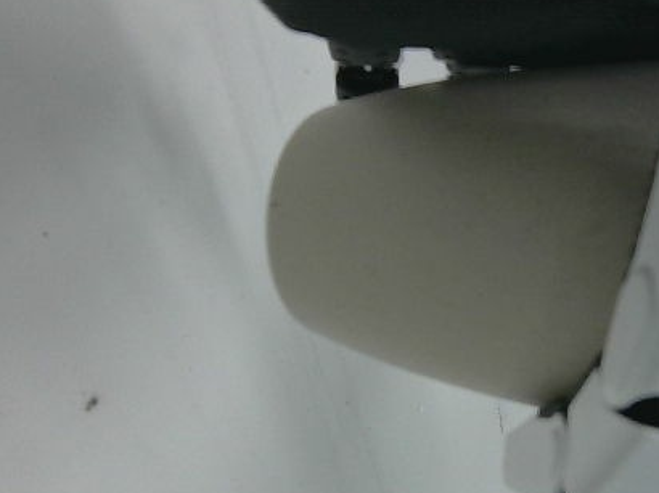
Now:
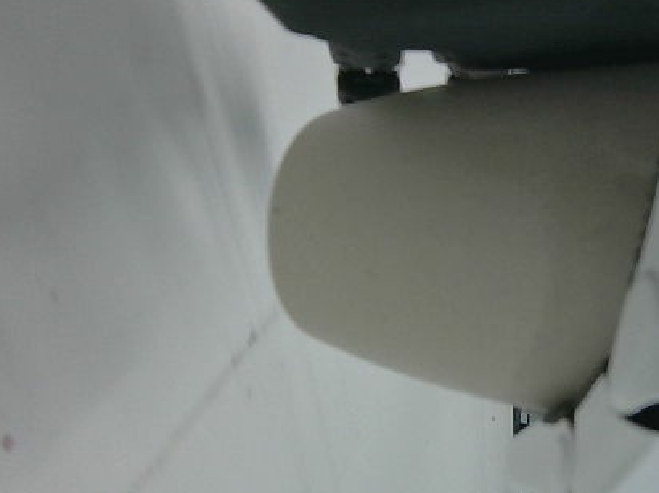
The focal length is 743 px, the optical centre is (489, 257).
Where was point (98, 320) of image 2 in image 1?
out of view
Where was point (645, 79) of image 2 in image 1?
moved
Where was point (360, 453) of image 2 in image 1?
[312, 95]
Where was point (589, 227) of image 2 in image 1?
moved
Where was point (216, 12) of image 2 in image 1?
out of view
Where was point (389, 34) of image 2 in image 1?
on the gripper
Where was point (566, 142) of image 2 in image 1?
moved
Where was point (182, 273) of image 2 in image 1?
out of view
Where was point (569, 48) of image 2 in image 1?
on the gripper
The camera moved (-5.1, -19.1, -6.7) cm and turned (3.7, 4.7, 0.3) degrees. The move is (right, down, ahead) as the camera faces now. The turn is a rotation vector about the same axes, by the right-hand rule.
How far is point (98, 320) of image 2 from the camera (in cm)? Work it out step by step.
Same point in image 1: out of view, so can't triangulate
Depth by eye: about 24.2 cm
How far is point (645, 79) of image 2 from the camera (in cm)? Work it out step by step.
Same point in image 1: it moved, so can't triangulate
Depth by eye: about 11.0 cm
